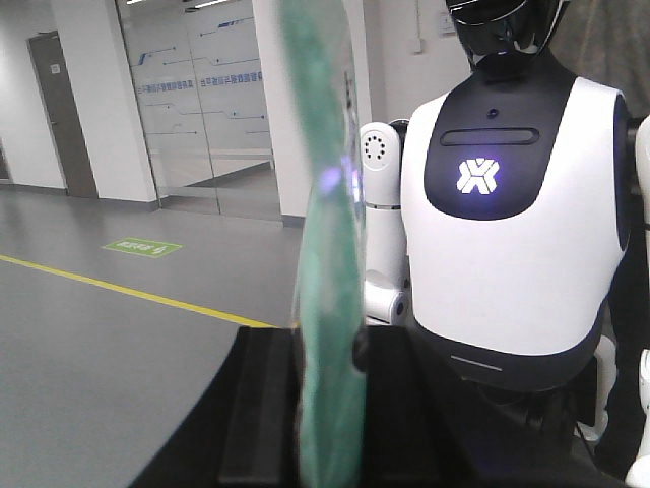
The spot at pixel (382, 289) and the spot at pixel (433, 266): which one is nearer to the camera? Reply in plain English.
The spot at pixel (433, 266), it seems.

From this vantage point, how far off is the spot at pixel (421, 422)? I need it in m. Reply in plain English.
I'd estimate 0.082 meters.

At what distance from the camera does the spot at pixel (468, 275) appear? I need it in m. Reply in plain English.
About 0.696 meters.

